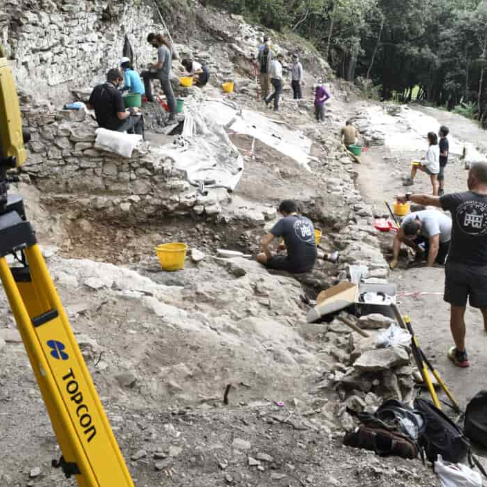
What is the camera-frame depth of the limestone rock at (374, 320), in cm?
445.7
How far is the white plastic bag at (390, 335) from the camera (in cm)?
396.9
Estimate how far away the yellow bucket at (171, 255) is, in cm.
544.1
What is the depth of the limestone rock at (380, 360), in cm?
360.4
